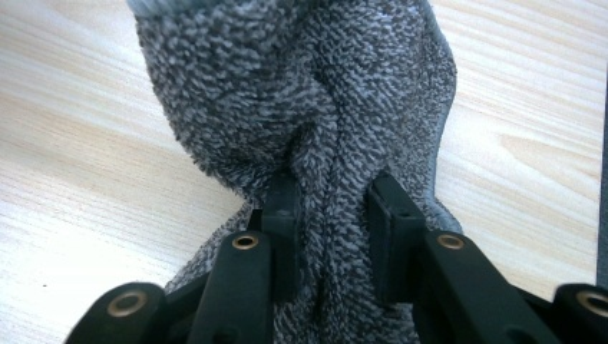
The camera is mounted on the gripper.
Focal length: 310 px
Question: Which one is less deep in the scene, the surface at column 65, row 323 or the surface at column 585, row 228?
Answer: The surface at column 65, row 323

Question: So how far away from us is the surface at column 294, row 230 in this picture? (Unit: centimetres)
Answer: 7.2 centimeters

Question: How far into the scene is the surface at column 479, row 189, counting from the camera? (Unit: centimetres)
Answer: 15.6 centimeters

Question: What's the length of the vector from the surface at column 82, row 80 to the surface at column 294, row 230? (Unit: centimetres)
Answer: 14.6 centimeters

